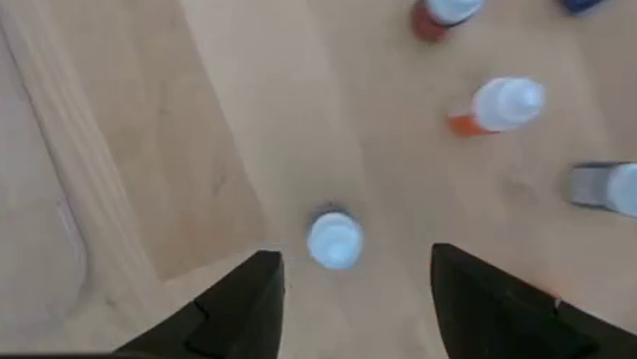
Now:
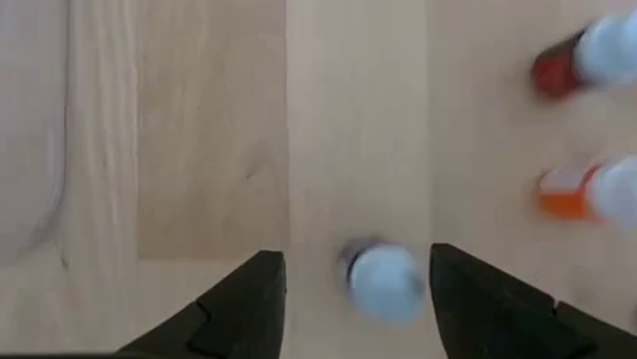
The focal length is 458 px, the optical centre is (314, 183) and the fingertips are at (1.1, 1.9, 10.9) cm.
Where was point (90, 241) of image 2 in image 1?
[121, 279]
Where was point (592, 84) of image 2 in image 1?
[452, 25]
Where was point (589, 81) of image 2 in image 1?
[449, 24]
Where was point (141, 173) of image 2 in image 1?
[136, 214]
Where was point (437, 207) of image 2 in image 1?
[371, 163]
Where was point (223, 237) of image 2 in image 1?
[216, 241]
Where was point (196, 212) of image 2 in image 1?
[189, 229]
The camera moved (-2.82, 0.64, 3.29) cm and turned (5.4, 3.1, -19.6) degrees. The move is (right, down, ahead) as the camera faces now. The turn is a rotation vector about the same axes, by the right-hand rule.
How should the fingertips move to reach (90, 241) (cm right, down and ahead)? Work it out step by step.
In image 1: (121, 279)
Lens distortion: small
Corrected for the turn = (121, 279) rotated by (-5.4, -3.1, 19.6) degrees = (58, 249)
Disparity in x = 58 − 90 = -32 px
Pixels from centre = 58 − 314 = -256 px
Depth = (focal length × move right − pixels from centre × move ahead) ÷ disparity = (458 × (-2.82) − (-256) × 3.29) ÷ (-32) = (-1291.56 − (-842.24)) ÷ (-32) = -449.32 ÷ (-32) = 14.0 cm
Right of the camera = (x − centre x) × depth ÷ focal length = (90 − 314) × 14.0 ÷ 458 = -6.8 cm
Down from the camera = (y − centre y) × depth ÷ focal length = (241 − 183) × 14.0 ÷ 458 = 1.8 cm
From the fingertips = (right, down, depth) − fingertips = (-6.8, 1.8, 14.0) − (1.1, 1.9, 10.9) = (-7.9, -0.1, 3.1) cm
Would the fingertips close on that exact spot? no
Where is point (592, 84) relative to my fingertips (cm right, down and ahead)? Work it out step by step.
In image 1: (452, 25)
Lens distortion: small
Corrected for the turn = (452, 25) rotated by (-5.4, -3.1, 19.6) degrees = (459, 122)
Disparity in x = 459 − 592 = -133 px
Pixels from centre = 459 − 314 = 145 px
Depth = (focal length × move right − pixels from centre × move ahead) ÷ disparity = (458 × (-2.82) − 145 × 3.29) ÷ (-133) = (-1291.56 − 477.05) ÷ (-133) = -1768.61 ÷ (-133) = 13.3 cm
Right of the camera = (x − centre x) × depth ÷ focal length = (592 − 314) × 13.3 ÷ 458 = 8.1 cm
Down from the camera = (y − centre y) × depth ÷ focal length = (84 − 183) × 13.3 ÷ 458 = -2.9 cm
From the fingertips = (right, down, depth) − fingertips = (8.1, -2.9, 13.3) − (1.1, 1.9, 10.9) = (7.0, -4.8, 2.4) cm
Would the fingertips close on that exact spot? no
